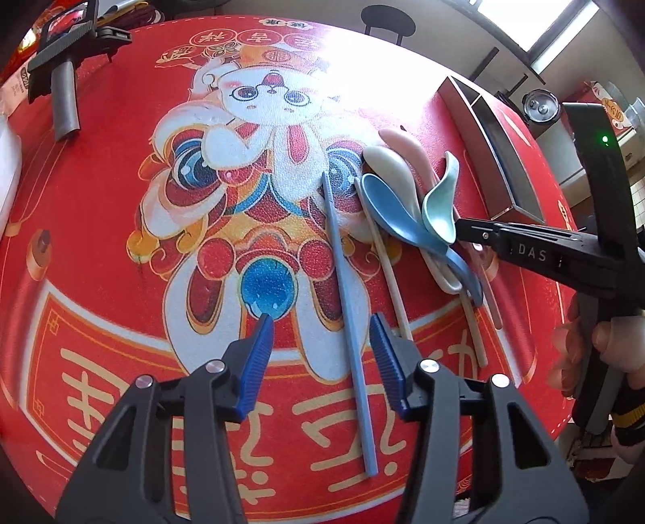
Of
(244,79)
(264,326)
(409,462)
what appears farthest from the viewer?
(244,79)

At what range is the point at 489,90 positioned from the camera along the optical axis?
3.429 feet

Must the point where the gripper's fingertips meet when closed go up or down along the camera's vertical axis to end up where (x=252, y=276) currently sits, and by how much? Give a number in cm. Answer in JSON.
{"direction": "up", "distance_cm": 2.4}

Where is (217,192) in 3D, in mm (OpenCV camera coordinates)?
(-74, -47, 160)

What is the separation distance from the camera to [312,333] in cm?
14.8

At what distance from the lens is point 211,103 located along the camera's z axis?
0.19 m

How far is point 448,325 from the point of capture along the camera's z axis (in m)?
0.18

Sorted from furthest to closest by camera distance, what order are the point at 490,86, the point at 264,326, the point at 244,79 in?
the point at 490,86 > the point at 244,79 > the point at 264,326

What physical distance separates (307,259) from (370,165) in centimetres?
10.2

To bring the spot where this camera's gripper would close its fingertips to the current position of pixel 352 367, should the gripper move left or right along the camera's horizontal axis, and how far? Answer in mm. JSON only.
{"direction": "right", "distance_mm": 19}

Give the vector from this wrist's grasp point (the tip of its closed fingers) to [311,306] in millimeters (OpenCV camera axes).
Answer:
(-7, -5, 23)

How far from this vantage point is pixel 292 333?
0.475 feet

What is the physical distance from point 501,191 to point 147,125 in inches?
14.44

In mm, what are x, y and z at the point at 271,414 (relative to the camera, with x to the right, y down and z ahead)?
(-30, 92, 124)

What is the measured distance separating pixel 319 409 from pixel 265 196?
0.15 metres

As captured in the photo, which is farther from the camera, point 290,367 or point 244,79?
point 244,79

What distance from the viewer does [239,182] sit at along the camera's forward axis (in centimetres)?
16.7

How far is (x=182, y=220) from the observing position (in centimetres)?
14.7

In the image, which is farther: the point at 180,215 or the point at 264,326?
the point at 180,215

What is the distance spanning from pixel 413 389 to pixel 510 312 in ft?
0.72

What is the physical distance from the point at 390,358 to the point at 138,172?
0.21 meters

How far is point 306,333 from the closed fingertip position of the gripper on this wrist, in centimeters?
2.2

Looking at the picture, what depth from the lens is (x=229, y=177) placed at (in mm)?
167

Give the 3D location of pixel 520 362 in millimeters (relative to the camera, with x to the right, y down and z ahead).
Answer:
(215, 113, 188)

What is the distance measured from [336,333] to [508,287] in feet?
0.66

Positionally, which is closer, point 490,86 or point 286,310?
point 286,310

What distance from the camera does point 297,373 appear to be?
0.450ft
